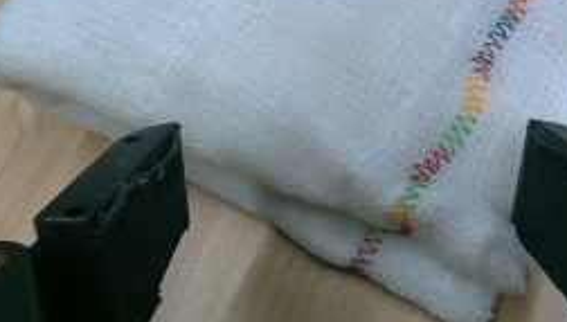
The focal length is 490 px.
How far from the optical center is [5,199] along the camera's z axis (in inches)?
5.57

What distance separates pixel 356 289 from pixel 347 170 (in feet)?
0.10

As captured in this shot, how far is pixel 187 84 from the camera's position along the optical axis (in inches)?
4.22

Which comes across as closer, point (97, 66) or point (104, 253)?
point (104, 253)

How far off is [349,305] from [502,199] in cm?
4.2

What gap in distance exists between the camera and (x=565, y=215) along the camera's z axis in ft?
0.25

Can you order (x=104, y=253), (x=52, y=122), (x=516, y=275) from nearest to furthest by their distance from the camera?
1. (x=104, y=253)
2. (x=516, y=275)
3. (x=52, y=122)

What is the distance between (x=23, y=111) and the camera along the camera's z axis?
152 mm

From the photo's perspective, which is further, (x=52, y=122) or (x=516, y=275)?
(x=52, y=122)

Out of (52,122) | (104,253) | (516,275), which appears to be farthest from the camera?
(52,122)

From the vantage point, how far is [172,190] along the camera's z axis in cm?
9.1

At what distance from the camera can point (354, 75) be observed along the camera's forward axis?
10.4cm

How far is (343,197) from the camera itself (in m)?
0.10

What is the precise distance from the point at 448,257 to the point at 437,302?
0.01 meters

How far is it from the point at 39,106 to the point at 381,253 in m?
0.10

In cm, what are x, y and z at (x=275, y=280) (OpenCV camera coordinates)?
(-0.2, 2.9, 11.7)

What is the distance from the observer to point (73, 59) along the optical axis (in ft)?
0.37

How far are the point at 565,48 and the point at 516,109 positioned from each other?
2.1cm

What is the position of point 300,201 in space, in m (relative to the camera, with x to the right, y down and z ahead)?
(0.004, 0.009, 0.114)

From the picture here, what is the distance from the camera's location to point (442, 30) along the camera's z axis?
0.356ft

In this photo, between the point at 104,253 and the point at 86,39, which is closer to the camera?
the point at 104,253

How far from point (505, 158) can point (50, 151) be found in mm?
122

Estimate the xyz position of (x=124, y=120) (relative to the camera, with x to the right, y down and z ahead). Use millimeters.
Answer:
(-35, -9, 112)
